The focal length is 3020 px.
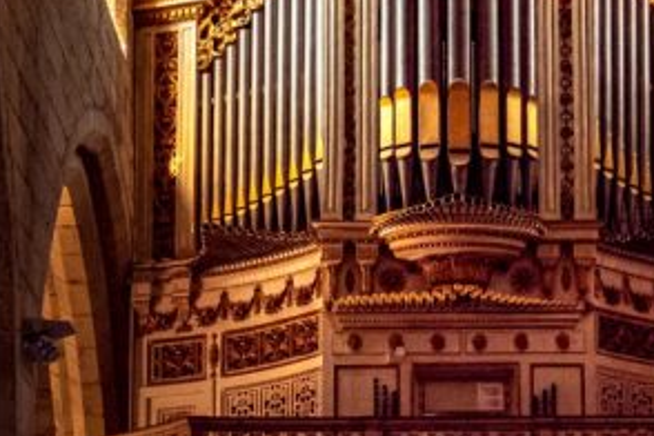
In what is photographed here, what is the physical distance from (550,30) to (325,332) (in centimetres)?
280

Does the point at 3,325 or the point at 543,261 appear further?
the point at 543,261

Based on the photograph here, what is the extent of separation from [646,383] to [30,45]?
6.10 meters

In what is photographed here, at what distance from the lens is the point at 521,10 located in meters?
22.2

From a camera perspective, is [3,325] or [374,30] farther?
[374,30]

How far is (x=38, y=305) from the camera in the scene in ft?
59.2

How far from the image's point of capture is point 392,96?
2194 centimetres

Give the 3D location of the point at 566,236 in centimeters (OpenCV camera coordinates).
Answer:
(171, 14, 2158)

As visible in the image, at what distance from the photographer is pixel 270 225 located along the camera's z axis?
22.2m

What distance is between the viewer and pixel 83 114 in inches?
792

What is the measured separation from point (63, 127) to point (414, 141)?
3.41 meters

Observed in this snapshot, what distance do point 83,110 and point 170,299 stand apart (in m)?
2.63

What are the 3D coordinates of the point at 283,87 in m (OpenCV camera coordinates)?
(-0.32, -0.97, 22.42)

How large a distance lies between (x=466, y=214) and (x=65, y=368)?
3.23 metres

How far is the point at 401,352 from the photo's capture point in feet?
70.8

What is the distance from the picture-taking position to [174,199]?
74.5ft

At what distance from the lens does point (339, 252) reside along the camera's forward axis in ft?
70.9

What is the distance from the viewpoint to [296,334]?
21.9 m

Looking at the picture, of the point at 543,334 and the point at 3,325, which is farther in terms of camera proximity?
the point at 543,334

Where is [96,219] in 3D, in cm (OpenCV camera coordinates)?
(-165, 1, 2173)

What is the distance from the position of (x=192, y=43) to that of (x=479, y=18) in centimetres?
229
